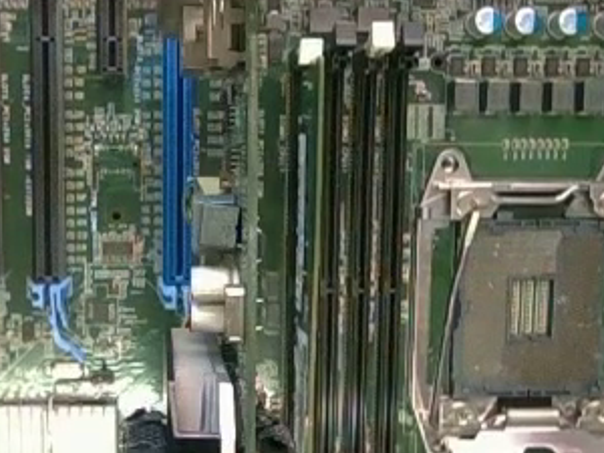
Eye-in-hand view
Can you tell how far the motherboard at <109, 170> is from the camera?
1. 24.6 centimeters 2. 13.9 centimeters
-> 1
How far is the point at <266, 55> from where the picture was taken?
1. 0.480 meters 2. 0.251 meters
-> 2
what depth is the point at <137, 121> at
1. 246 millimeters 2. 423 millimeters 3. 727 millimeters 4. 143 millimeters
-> 1
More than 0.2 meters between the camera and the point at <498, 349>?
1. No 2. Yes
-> 2
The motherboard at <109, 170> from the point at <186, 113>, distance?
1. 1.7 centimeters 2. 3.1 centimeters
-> 2
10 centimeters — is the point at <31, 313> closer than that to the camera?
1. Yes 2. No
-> 2
